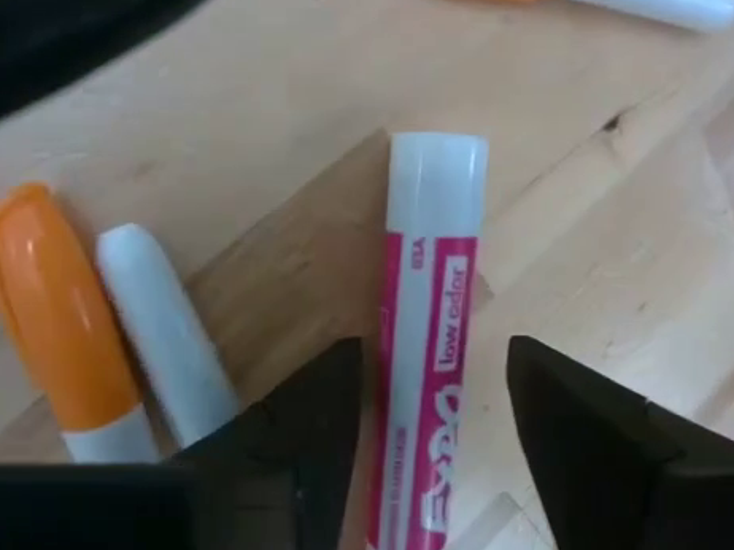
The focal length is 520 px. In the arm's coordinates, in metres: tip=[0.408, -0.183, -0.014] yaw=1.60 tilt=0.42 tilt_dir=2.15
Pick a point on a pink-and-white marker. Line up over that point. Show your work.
Pink-and-white marker: pixel (426, 269)
Spot straight below the gripper: (438, 363)
Error right in the picture: about -0.012 m
Error up in the picture: about 0.023 m
Picture right, in the arm's axes = (cos(yaw), sin(yaw)) = (cos(1.60), sin(1.60)) = (-0.029, 1.000)
Picture up, in the arm's axes = (-sin(yaw), cos(yaw)) = (-1.000, -0.029)
Move = error right * picture right + error up * picture up = -0.012 * (-0.029, 1.000) + 0.023 * (-1.000, -0.029) = (-0.023, -0.013) m
Target = tip + move = (0.408, -0.183) + (-0.023, -0.013) = (0.385, -0.196) m
Length of the move = sqrt((-0.023)^2 + (-0.013)^2) = 0.026 m
Lined up to begin with (within 0.02 m)? 0.026 >= 0.02, so no
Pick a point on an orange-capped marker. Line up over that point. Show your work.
Orange-capped marker: pixel (46, 301)
Spot straight below the gripper: (438, 363)
Error right in the picture: about -0.067 m
Error up in the picture: about 0.021 m
Picture right, in the arm's axes = (cos(yaw), sin(yaw)) = (cos(1.60), sin(1.60)) = (-0.029, 1.000)
Picture up, in the arm's axes = (-sin(yaw), cos(yaw)) = (-1.000, -0.029)
Move = error right * picture right + error up * picture up = -0.067 * (-0.029, 1.000) + 0.021 * (-1.000, -0.029) = (-0.019, -0.068) m
Target = tip + move = (0.408, -0.183) + (-0.019, -0.068) = (0.389, -0.251) m
Length of the move = sqrt((-0.019)^2 + (-0.068)^2) = 0.071 m
Lined up to begin with (within 0.02 m)? 0.071 >= 0.02, so no
